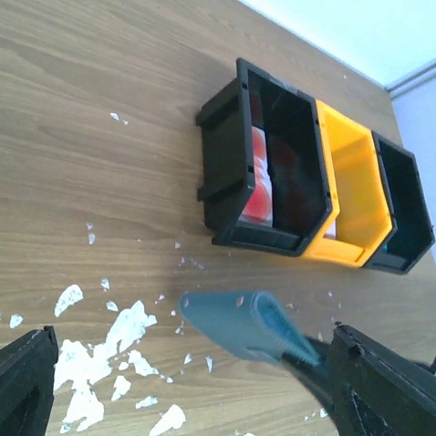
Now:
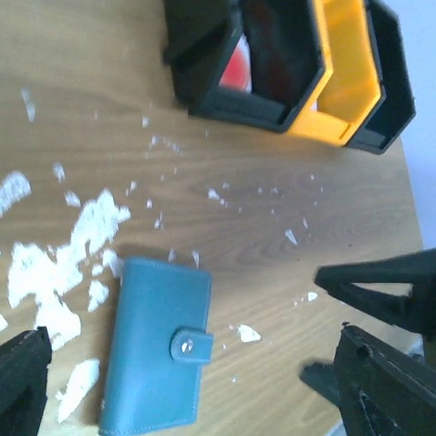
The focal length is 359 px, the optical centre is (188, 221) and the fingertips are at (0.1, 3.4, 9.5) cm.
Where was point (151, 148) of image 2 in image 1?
[180, 266]
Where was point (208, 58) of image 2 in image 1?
[231, 200]
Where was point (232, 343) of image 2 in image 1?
out of view
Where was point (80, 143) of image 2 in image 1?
[124, 262]
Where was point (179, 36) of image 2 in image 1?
[211, 180]
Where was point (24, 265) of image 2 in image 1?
[68, 357]
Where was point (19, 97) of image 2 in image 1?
[85, 226]
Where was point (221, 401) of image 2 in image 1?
out of view
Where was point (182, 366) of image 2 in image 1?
out of view
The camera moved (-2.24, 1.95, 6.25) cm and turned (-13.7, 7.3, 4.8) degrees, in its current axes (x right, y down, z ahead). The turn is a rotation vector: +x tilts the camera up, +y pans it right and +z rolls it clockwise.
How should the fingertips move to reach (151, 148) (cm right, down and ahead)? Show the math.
Same point in image 1: (180, 266)
Lens distortion: small
Without the rotation = (180, 266) rotated by (13.7, -7.3, -4.8) degrees = (134, 182)
Disparity in y = 182 − 148 = 34 px
Pixels from centre = 182 − 221 = -39 px
Depth = (focal length × move down − pixels from centre × move ahead) ÷ disparity = (359 × 1.95 − (-39) × 6.25) ÷ 34 = (700.05 − (-243.75)) ÷ 34 = 943.8 ÷ 34 = 27.8 cm
Right of the camera = (x − centre x) × depth ÷ focal length = (151 − 188) × 27.8 ÷ 359 = -2.9 cm
Down from the camera = (y − centre y) × depth ÷ focal length = (148 − 221) × 27.8 ÷ 359 = -5.7 cm
From the fingertips = (right, down, depth) − fingertips = (-2.9, -5.7, 27.8) − (0.1, 3.4, 9.5) = (-3.0, -9.1, 18.3) cm
If I closed now, would that point be between the fingertips? no
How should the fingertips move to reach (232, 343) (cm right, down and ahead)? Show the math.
Same point in image 1: out of view, so can't triangulate
Depth by eye ≈ 29.8 cm
Right of the camera = (x − centre x) × depth ÷ focal length = (232 − 188) × 29.8 ÷ 359 = 3.7 cm
Down from the camera = (y − centre y) × depth ÷ focal length = (343 − 221) × 29.8 ÷ 359 = 10.1 cm
From the fingertips = (right, down, depth) − fingertips = (3.7, 10.1, 29.8) − (0.1, 3.4, 9.5) = (3.6, 6.7, 20.3) cm
If I closed now, would that point be between the fingertips? no
